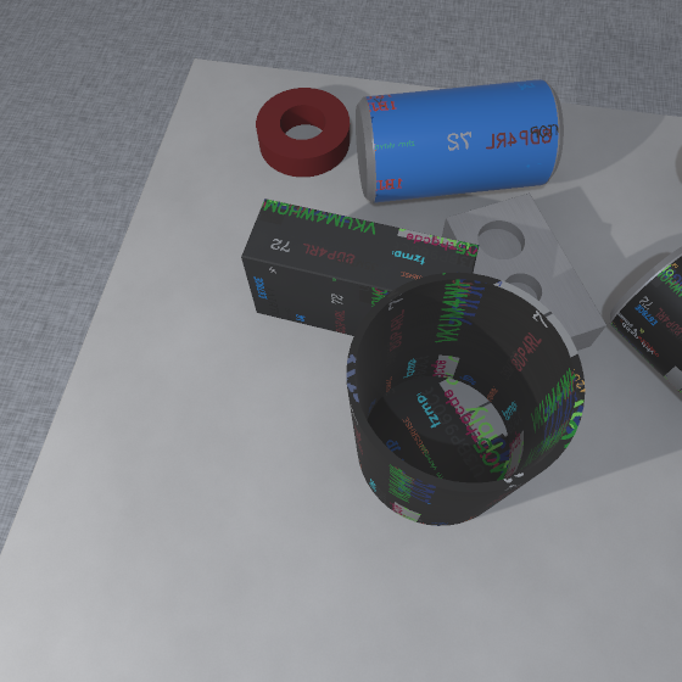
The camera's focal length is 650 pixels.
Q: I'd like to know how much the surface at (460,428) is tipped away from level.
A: 0°.
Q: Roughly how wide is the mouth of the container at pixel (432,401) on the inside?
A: 9 cm.
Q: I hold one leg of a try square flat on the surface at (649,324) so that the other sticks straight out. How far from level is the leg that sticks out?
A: 21°.
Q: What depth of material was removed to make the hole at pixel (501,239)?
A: 1 cm.
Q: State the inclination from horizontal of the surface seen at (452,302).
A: 87°.
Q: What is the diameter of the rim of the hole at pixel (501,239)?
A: 3 cm.
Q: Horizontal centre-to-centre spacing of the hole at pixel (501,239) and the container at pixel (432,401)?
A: 13 cm.
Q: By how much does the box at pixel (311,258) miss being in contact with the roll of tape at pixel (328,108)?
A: 7 cm.
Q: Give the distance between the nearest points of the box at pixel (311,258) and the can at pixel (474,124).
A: 4 cm.
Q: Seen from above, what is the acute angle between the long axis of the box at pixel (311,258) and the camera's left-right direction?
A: 15°.
